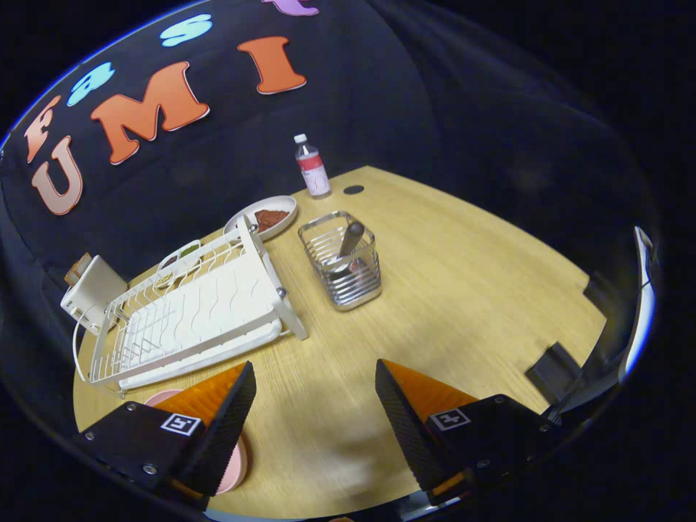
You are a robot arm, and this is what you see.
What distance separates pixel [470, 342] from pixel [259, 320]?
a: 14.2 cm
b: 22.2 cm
b
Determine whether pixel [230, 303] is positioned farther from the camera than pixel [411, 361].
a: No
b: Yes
b
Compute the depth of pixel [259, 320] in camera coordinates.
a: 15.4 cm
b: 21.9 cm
b
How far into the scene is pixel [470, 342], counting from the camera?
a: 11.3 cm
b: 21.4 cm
b
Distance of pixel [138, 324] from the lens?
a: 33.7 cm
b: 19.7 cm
a
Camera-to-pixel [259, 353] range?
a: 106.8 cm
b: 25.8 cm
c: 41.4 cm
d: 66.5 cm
b
